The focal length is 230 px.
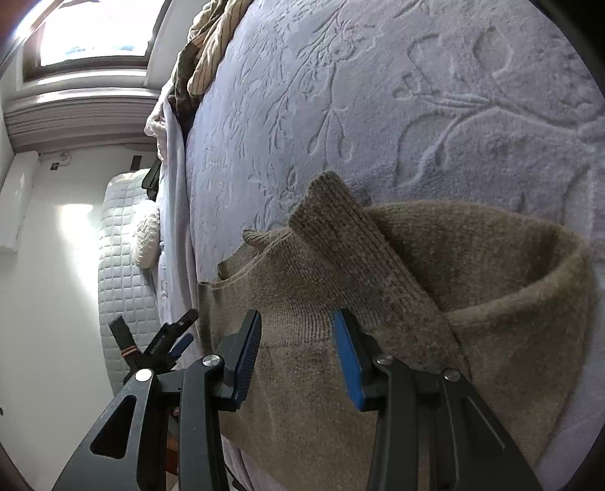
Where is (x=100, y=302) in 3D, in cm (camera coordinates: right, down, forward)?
(-122.9, 28.9, 104.1)

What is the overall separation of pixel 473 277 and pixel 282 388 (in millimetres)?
167

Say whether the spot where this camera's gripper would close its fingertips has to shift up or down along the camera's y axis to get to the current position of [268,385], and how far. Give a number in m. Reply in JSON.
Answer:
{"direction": "down", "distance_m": 0.084}

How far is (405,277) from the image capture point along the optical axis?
0.098 metres

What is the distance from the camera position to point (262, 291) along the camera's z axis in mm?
189

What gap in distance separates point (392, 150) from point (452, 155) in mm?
32

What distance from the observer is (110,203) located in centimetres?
121.2

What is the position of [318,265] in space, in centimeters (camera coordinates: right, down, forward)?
(1.2, 0.5, 13.4)

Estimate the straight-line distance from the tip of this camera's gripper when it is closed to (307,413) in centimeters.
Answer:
8.8

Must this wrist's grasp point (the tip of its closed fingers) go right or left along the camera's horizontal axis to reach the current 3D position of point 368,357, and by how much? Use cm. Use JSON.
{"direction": "right", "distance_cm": 2.6}

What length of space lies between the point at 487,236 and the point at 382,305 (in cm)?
6.0

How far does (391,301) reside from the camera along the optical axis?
0.333 ft

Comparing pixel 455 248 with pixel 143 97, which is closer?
pixel 455 248

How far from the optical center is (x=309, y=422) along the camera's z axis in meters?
0.149

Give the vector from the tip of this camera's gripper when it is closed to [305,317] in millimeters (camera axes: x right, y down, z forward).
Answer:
(4, 3, 20)

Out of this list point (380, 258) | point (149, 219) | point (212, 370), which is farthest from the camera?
point (149, 219)

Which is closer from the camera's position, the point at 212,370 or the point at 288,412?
the point at 212,370

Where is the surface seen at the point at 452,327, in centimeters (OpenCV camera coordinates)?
(6.9, 3.2, 8.3)

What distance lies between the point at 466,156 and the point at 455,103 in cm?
2.7

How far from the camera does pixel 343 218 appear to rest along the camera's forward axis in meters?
0.115

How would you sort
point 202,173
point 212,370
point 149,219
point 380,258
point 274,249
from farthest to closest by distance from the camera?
point 149,219 → point 202,173 → point 274,249 → point 380,258 → point 212,370

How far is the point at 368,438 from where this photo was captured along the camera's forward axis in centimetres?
10.2

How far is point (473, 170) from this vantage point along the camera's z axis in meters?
0.071

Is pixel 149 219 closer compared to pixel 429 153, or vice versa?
pixel 429 153

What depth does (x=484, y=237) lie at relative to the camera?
7.2 cm

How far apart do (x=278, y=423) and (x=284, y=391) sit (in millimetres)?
52

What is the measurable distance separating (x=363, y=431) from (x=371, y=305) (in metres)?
0.082
